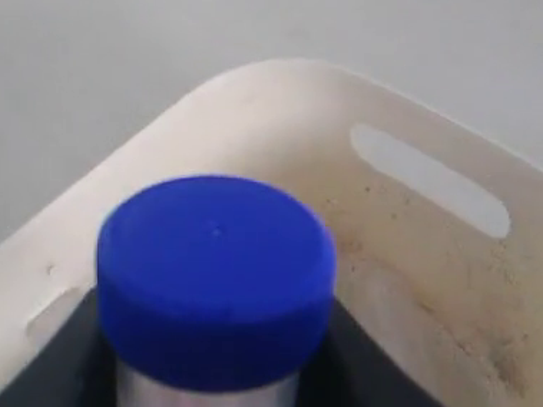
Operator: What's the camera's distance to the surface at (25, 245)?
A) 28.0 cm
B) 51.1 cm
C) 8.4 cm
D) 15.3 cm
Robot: A)
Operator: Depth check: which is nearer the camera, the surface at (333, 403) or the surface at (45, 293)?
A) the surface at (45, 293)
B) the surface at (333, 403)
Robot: B)
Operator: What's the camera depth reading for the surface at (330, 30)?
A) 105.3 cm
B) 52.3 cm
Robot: B)
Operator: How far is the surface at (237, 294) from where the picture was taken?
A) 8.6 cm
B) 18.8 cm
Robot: A)
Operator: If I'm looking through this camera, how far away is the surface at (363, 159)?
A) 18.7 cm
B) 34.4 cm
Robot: B)
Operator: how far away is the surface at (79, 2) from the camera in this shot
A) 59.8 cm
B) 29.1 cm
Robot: A)
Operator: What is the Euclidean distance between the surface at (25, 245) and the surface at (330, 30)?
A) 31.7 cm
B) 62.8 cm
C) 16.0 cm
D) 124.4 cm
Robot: A)
